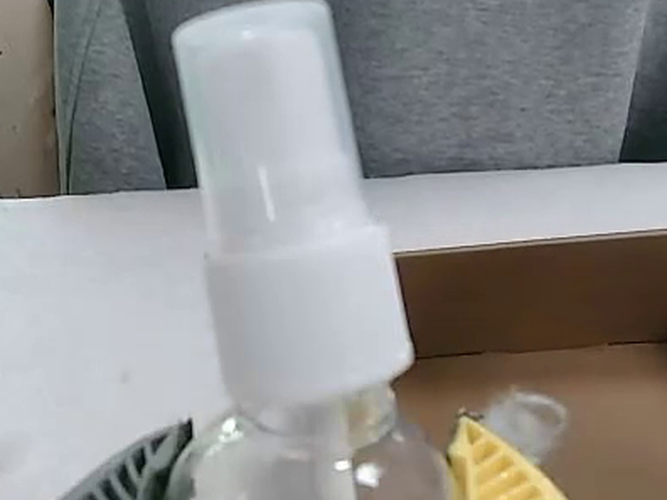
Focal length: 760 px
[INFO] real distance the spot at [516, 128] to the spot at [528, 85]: 25 millimeters
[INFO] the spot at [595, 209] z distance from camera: 422 millimeters
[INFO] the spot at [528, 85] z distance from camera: 446 millimeters
